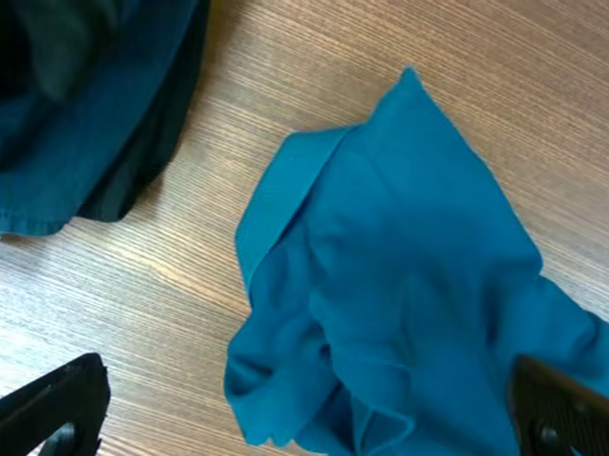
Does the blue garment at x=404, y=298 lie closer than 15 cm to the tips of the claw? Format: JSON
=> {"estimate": false}
